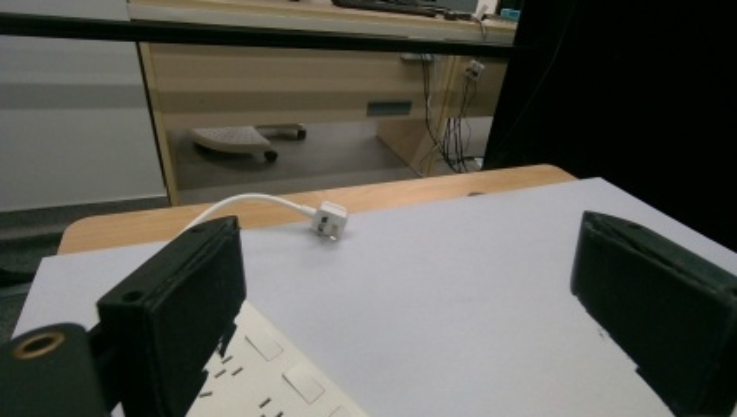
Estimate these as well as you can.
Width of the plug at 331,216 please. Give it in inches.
Around 1.4 inches
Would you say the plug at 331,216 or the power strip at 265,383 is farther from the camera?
The plug
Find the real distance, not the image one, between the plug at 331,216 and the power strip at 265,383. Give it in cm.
Around 19.7 centimetres
